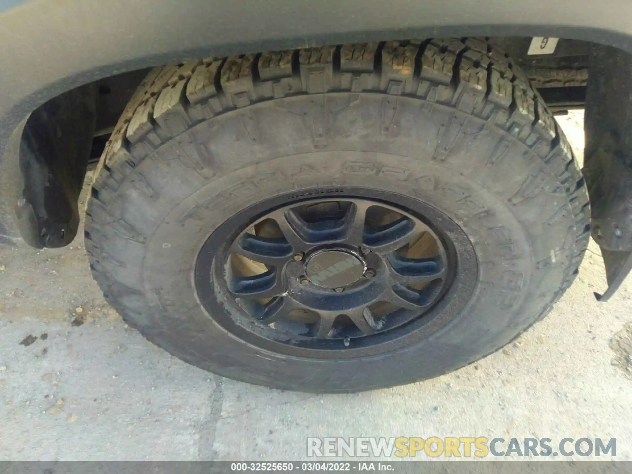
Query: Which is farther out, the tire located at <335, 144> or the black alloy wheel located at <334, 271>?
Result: black alloy wheel
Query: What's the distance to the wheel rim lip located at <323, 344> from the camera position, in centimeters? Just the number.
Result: 129.6
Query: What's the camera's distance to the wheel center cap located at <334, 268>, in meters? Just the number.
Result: 1.183
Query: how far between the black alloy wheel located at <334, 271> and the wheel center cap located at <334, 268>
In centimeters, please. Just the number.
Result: 0.8
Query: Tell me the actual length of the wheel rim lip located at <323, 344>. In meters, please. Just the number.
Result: 0.491
